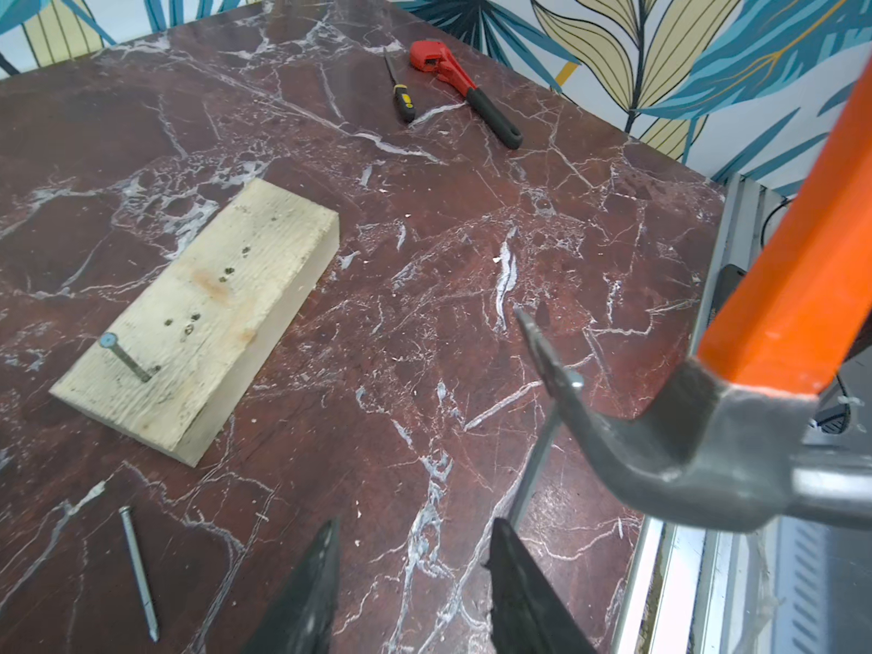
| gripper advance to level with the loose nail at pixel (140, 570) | 0.062 m |
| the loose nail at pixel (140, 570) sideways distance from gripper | 0.152 m left |
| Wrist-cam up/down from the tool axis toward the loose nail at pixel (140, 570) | down |
